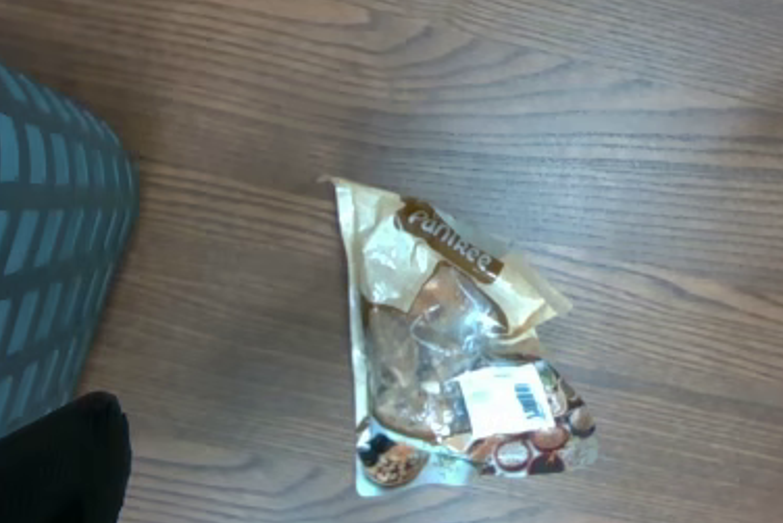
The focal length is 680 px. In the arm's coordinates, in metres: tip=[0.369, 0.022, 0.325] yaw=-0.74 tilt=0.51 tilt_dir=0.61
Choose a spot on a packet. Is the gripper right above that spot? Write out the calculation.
Packet: at (469, 411)
Where the gripper would land: (410, 268)
Error right in the image: about 0.038 m
Error up in the image: about -0.089 m
Image right, in the arm's axes = (cos(yaw), sin(yaw)) = (cos(-0.74), sin(-0.74)) = (0.738, -0.674)
Image up, in the arm's axes = (-sin(yaw), cos(yaw)) = (0.674, 0.738)
Move = error right * image right + error up * image up = 0.038 * (0.738, -0.674) + (-0.089) * (0.674, 0.738) = (-0.032, -0.091) m
New position = tip + move = (0.369, 0.022) + (-0.032, -0.091) = (0.337, -0.069) m
Distance to move = sqrt((-0.032)^2 + (-0.091)^2) = 0.096 m
Lined up (within 0.02 m)? 0.096 >= 0.02, so no
